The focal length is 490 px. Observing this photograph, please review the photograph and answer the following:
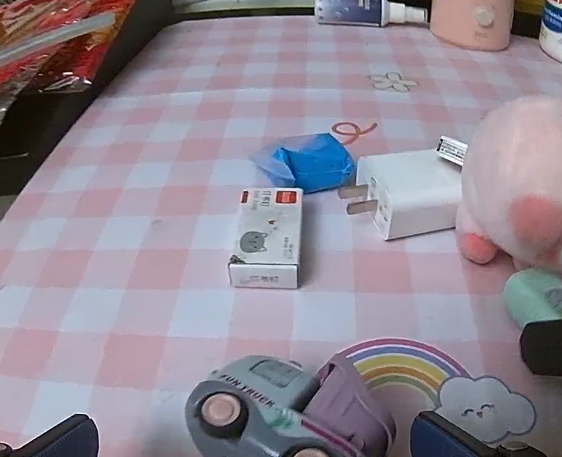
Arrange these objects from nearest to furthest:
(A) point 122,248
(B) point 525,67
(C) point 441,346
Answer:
(C) point 441,346 < (A) point 122,248 < (B) point 525,67

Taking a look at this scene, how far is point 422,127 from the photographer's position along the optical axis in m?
0.321

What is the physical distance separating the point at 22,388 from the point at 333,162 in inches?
7.39

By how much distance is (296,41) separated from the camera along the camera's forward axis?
458mm

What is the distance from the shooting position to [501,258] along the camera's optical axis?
0.226m

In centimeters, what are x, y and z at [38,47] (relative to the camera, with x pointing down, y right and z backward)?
(-15.1, -18.9, -33.7)

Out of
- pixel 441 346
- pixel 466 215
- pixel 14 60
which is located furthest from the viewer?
pixel 14 60

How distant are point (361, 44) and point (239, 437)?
0.410m

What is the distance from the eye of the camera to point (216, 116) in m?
0.343

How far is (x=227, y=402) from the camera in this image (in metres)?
0.129

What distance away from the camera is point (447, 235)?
9.44 inches

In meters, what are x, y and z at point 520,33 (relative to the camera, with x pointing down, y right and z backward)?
(-0.245, 0.288, -0.506)

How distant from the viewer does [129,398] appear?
177 millimetres

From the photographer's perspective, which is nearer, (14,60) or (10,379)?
(10,379)

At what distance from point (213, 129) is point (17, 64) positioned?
166 mm

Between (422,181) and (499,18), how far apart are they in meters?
0.306

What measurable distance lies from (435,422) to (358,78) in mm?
317

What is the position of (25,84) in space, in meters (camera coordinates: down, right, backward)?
(-0.106, -0.174, -0.295)

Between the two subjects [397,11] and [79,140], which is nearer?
[79,140]

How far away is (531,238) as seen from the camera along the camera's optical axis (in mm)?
156

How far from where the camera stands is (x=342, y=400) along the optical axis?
136mm

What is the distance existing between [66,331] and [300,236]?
116mm

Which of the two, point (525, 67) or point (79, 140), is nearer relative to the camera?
point (79, 140)
